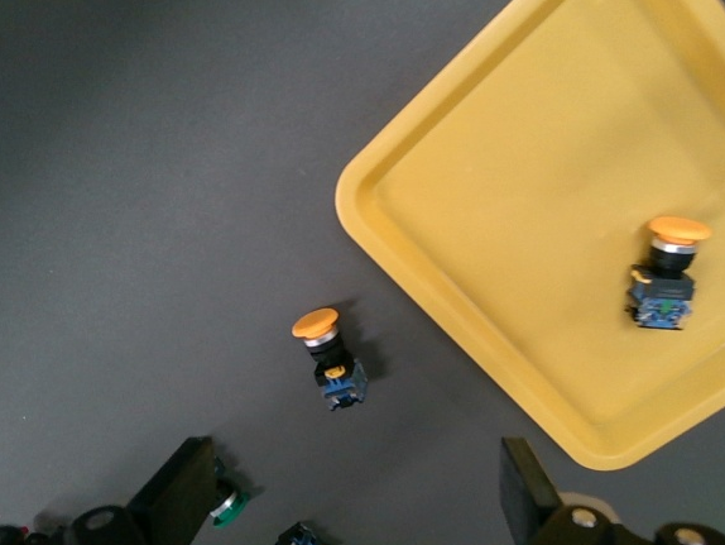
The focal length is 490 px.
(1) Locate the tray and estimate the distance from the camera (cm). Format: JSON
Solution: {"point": [502, 219], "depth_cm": 36.8}
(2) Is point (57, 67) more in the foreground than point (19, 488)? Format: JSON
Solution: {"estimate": true}
